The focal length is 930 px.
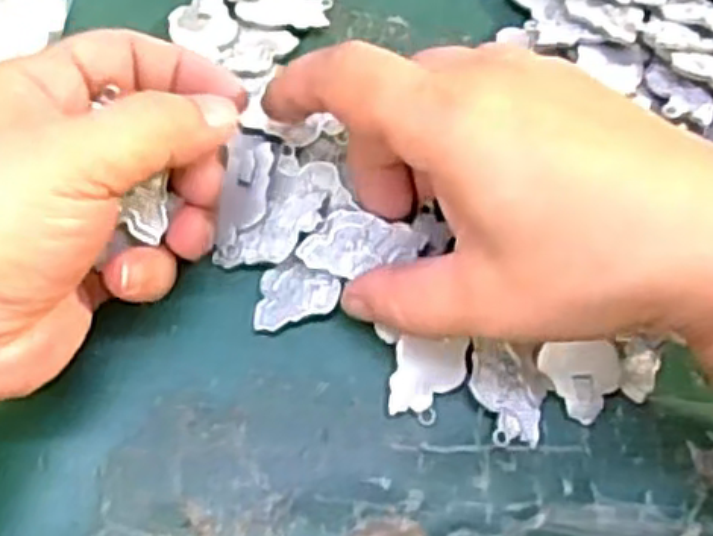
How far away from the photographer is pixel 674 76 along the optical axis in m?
0.306

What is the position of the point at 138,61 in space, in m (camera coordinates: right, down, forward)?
(-0.062, -0.059, 0.260)

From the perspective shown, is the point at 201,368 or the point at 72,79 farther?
the point at 201,368

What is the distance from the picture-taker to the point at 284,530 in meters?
0.272

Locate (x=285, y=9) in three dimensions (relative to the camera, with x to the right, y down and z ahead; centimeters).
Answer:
(-2.5, -9.0, 32.0)

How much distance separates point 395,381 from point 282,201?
0.218ft

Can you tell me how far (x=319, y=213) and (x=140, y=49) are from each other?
7.4 centimetres

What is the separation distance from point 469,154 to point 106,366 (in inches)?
5.23

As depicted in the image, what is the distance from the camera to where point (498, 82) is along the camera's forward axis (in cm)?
23.5

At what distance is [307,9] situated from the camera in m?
0.321

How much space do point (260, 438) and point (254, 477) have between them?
12 millimetres

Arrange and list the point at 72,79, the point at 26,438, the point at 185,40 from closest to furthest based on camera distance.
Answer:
the point at 72,79, the point at 26,438, the point at 185,40

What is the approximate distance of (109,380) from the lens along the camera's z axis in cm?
28.3

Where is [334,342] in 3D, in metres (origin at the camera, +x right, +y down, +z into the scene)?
(-0.007, 0.023, 0.290)

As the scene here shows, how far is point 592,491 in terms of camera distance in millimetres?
285

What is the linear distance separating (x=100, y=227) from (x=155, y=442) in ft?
0.268

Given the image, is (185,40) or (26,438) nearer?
(26,438)

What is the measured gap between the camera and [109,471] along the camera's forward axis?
0.274 m

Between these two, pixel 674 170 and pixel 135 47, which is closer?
pixel 674 170

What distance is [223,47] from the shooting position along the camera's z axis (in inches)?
12.25

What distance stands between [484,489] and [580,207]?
0.328 feet

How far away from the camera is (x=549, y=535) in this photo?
11.00 inches

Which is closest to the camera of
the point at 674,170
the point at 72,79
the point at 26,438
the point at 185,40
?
the point at 674,170
